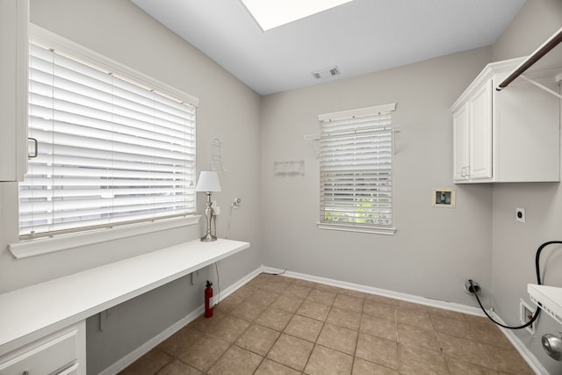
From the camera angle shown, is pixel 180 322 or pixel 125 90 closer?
pixel 125 90

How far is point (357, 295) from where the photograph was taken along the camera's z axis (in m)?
2.60

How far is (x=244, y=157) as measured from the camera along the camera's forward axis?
2951 millimetres

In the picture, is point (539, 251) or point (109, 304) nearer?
point (109, 304)

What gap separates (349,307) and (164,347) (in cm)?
178

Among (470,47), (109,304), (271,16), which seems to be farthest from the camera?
(470,47)

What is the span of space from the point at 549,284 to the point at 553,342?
37 cm

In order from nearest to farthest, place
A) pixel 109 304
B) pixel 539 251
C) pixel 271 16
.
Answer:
1. pixel 109 304
2. pixel 539 251
3. pixel 271 16

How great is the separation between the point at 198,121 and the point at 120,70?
75cm

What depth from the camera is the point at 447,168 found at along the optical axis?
2289 mm

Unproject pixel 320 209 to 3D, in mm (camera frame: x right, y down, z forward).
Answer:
(531, 299, 2939)

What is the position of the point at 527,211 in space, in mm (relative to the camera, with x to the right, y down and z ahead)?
(1886, 182, 1655)

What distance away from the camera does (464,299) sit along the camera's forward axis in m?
2.25

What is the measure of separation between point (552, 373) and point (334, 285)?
5.87 feet

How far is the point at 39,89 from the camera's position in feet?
3.96

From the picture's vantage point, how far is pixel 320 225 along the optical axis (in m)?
2.92

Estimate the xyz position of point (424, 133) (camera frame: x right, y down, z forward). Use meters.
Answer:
(1.59, -0.60, 2.39)

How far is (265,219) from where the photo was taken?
131 inches

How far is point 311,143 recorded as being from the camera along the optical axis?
297 centimetres

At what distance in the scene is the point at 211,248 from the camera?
1.92 meters

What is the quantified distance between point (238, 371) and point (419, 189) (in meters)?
2.42

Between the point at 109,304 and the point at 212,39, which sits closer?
the point at 109,304

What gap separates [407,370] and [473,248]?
1410 mm
